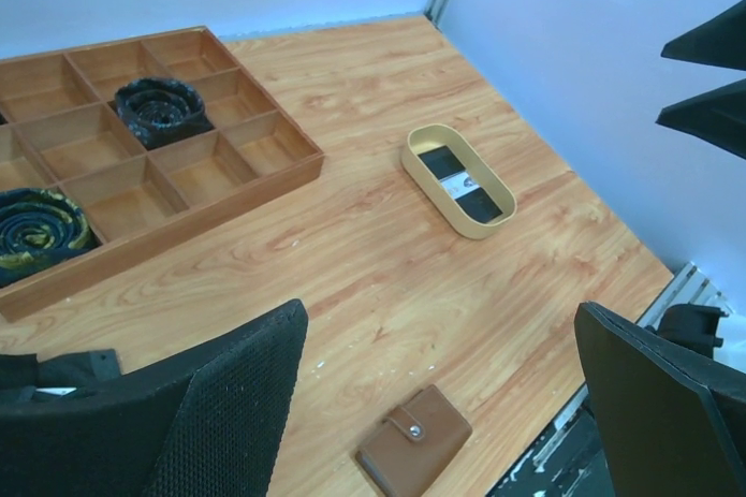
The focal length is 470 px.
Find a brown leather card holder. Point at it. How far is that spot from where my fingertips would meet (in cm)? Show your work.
Where the fingertips would meet: pixel (439, 301), depth ≈ 14.9 cm
Brown leather card holder: pixel (409, 448), depth ≈ 45.5 cm
Forward = object depth − fingertip depth = 45.5 − 14.9 = 30.6 cm
Right of the fingertips ≈ -3.1 cm
Down from the fingertips ≈ 18.3 cm
Distance = √(forward² + right² + down²) = √(30.6² + (-3.1)² + 18.3²) = 35.8 cm
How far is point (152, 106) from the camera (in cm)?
52.1
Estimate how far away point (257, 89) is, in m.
0.612
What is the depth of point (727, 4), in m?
0.639
